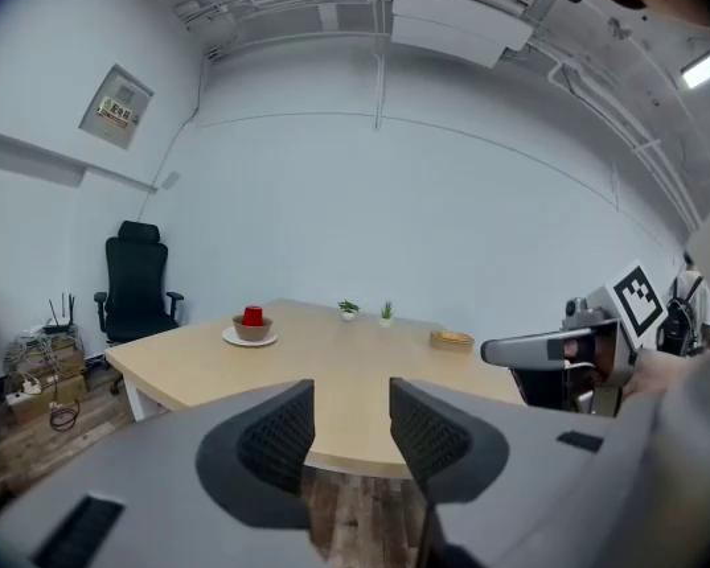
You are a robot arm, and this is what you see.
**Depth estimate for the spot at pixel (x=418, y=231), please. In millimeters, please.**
About 1196 millimeters.

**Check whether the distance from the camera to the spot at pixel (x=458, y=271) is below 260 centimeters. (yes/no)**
Yes.

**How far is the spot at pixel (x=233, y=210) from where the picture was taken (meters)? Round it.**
About 1.25 meters.

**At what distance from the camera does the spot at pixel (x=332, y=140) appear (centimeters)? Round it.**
About 120 centimeters.

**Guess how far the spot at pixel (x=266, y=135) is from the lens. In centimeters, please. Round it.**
About 122 centimeters.

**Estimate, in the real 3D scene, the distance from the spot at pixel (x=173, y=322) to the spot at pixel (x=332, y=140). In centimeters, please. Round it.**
About 173 centimeters.

